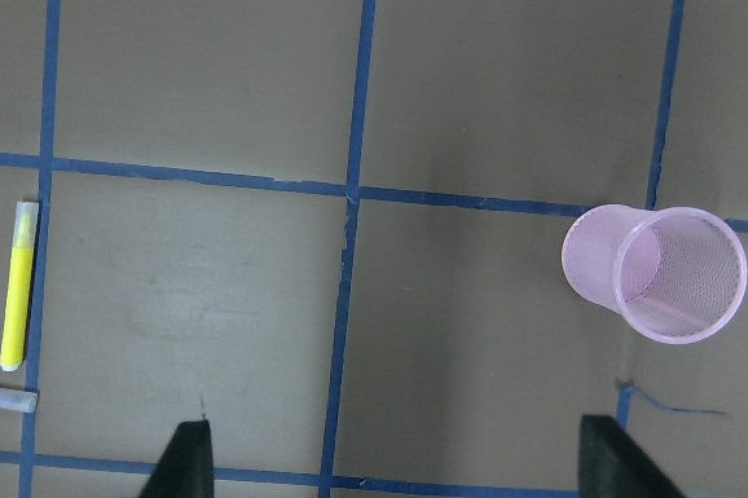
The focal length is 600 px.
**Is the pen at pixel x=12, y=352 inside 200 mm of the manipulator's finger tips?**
no

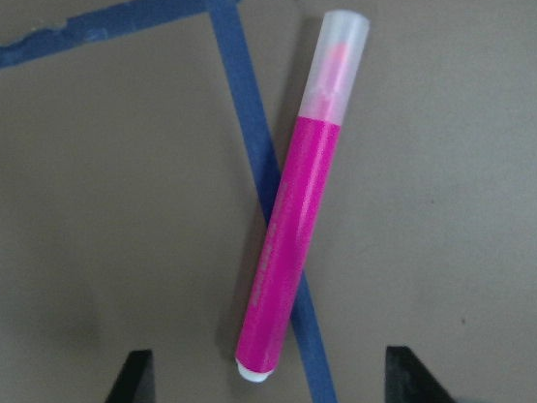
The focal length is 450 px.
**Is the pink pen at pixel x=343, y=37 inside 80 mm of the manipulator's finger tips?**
no

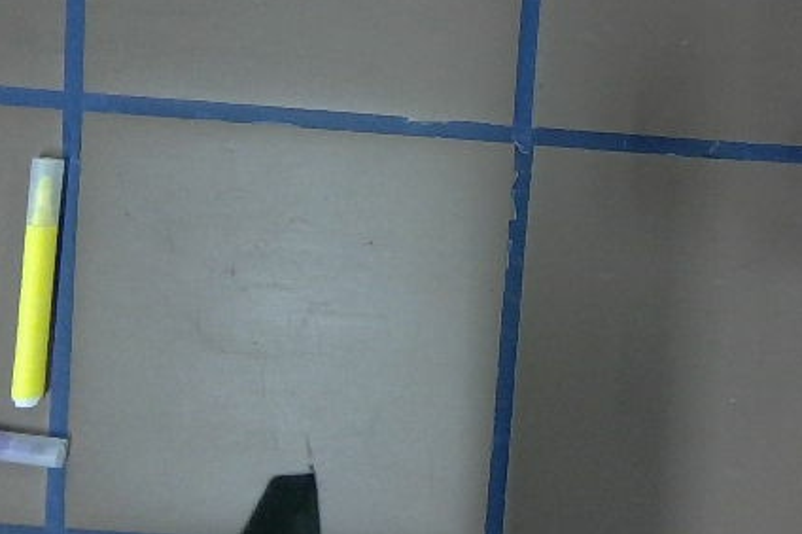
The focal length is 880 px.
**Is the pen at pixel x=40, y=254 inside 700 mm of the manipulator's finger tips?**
yes

